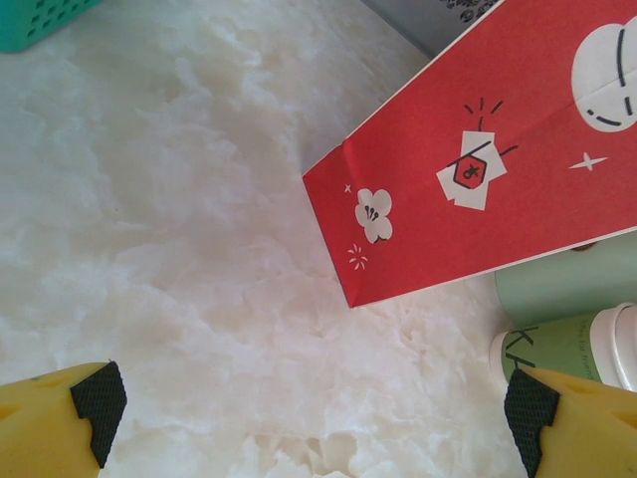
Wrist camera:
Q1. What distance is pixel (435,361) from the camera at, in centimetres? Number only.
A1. 32.5

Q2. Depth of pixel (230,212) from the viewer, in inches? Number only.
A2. 10.4

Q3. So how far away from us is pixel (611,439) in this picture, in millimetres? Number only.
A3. 63

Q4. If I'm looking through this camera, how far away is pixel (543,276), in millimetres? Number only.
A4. 363

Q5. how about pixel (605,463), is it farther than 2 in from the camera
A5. yes

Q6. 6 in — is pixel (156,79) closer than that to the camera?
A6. no

